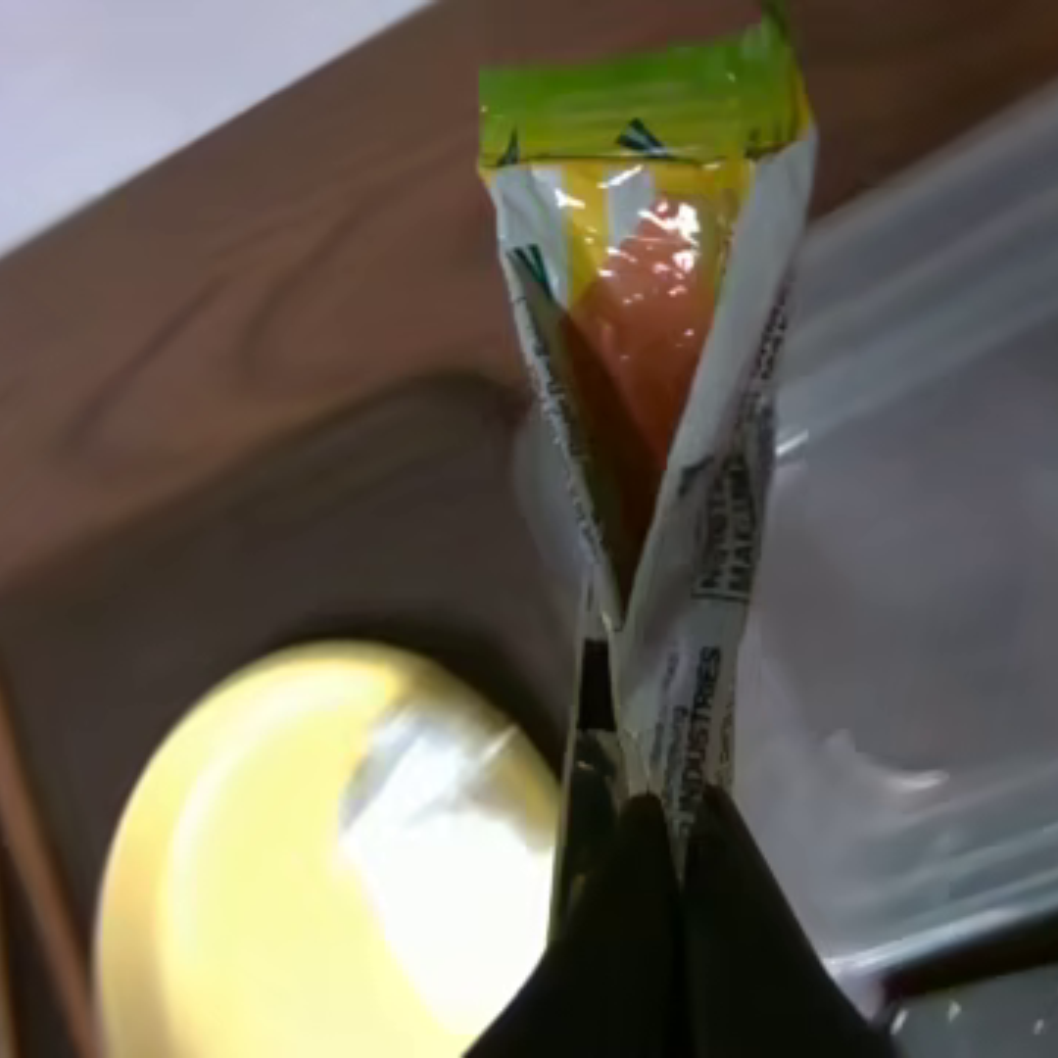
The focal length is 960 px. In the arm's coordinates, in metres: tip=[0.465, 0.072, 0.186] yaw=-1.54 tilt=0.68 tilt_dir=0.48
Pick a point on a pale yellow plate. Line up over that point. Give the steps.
Pale yellow plate: at (324, 897)
Spot straight below the gripper: (879, 757)
Gap right in the picture: about -0.185 m
Gap up in the picture: about -0.052 m
Picture right, in the arm's axes = (cos(yaw), sin(yaw)) = (cos(-1.54), sin(-1.54)) = (0.031, -1.000)
Picture up, in the arm's axes = (-sin(yaw), cos(yaw)) = (1.000, 0.031)
Move = gap right * picture right + gap up * picture up = -0.185 * (0.031, -1.000) + (-0.052) * (1.000, 0.031) = (-0.058, 0.183) m
Target = tip + move = (0.465, 0.072) + (-0.058, 0.183) = (0.407, 0.255) m
Length of the move = sqrt((-0.058)^2 + 0.183^2) = 0.192 m
Lined up before the move (within 0.02 m)? 0.192 >= 0.02, so no
